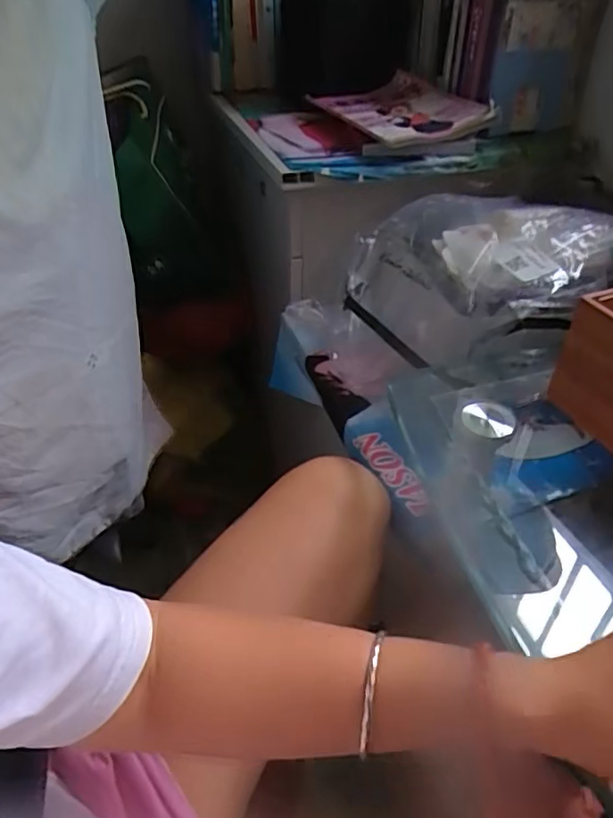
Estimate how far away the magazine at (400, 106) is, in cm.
81.4
